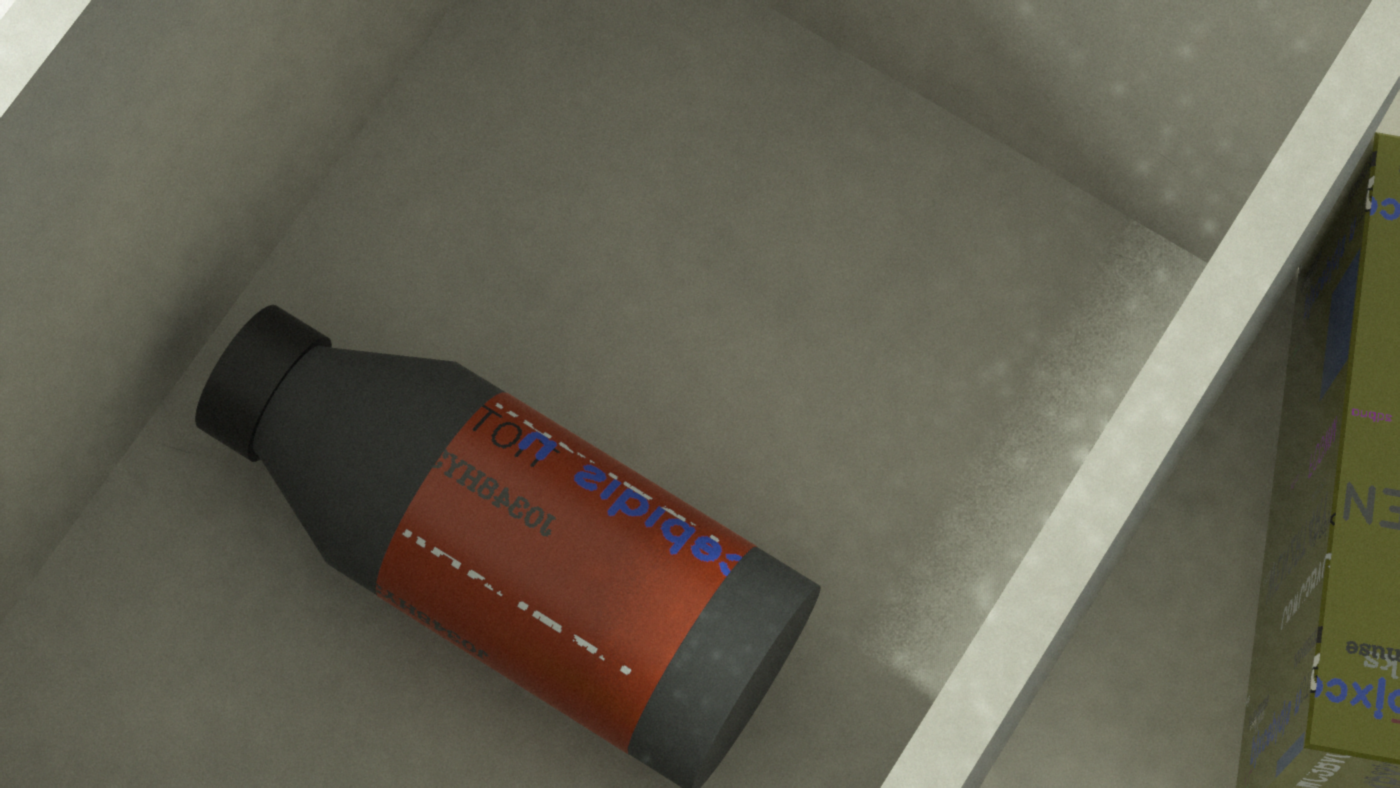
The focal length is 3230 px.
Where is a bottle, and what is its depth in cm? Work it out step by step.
Pixel: (515, 540)
Opposite edges: (221, 356), (764, 695)
Span in pixels = √((764 - 221)² + (695 - 356)²) = 640 px
True span ≈ 12.9 cm
Distance = focal length · true span / span in pixels = 3230 · 12.9 / 640 = 65.1 cm
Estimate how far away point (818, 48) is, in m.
0.719
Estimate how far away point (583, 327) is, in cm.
69.7
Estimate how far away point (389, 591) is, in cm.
64.5
